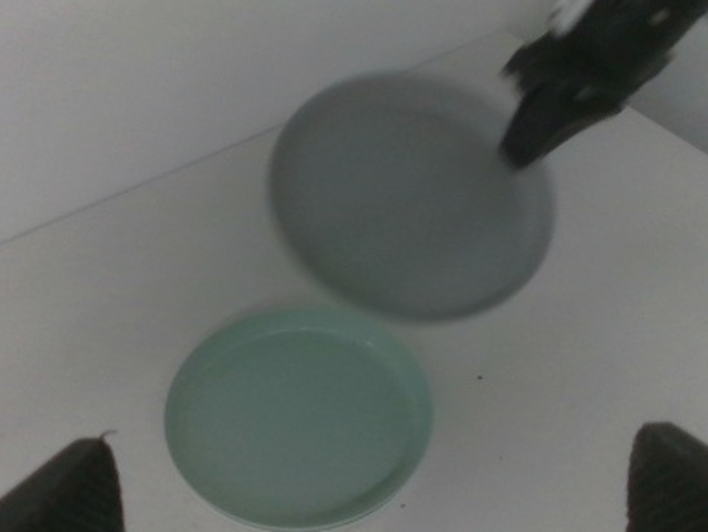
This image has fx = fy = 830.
Query: Work out how far the spot at (422, 153) is from the camera's viewpoint. In cm, please.
Result: About 53.9cm
Query: Would you say the spot at (572, 144) or the spot at (129, 315) is farther from the camera?
Result: The spot at (572, 144)
Query: Tell me how far into the scene the spot at (181, 219) sits, measured from the camera. In cm, please.
Result: About 72.9cm
Query: Compute the depth of the spot at (313, 208) in camera coordinates. In cm, please.
Result: About 50.8cm
